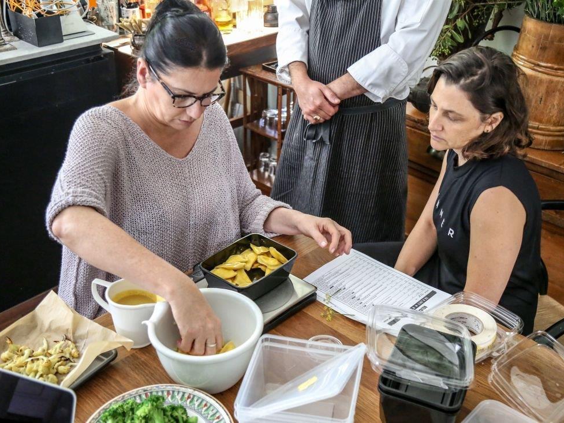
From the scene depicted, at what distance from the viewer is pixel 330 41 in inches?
81.9

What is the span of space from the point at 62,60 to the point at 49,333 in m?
1.64

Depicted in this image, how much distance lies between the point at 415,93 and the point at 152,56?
1639 millimetres

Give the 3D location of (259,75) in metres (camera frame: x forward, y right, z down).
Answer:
(3.04, -0.12, -0.73)

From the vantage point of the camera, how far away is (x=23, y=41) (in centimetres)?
240

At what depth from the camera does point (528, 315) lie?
1.65 meters

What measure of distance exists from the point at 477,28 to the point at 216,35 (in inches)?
66.7

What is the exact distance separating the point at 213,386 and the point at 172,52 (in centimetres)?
74

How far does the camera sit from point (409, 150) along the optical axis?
2777 millimetres

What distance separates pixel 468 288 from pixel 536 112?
1.15m

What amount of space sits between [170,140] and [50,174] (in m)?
1.22

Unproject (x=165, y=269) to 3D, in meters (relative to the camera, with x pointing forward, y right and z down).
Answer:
(1.08, -0.22, 0.11)

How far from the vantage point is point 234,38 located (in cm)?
295

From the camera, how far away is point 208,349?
3.39ft

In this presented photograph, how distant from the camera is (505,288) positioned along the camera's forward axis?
159 cm

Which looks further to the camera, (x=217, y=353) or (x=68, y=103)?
(x=68, y=103)

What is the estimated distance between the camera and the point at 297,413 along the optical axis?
872 mm

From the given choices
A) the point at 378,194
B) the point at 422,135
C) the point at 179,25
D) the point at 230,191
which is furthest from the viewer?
the point at 422,135

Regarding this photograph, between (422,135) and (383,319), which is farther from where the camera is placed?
(422,135)

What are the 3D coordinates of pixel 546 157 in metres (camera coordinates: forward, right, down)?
(2.31, 1.09, -0.22)

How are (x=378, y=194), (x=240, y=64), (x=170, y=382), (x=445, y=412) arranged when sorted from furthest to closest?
(x=240, y=64) > (x=378, y=194) > (x=170, y=382) > (x=445, y=412)

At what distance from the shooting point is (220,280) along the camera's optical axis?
3.86 ft

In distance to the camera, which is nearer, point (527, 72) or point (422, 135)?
point (527, 72)
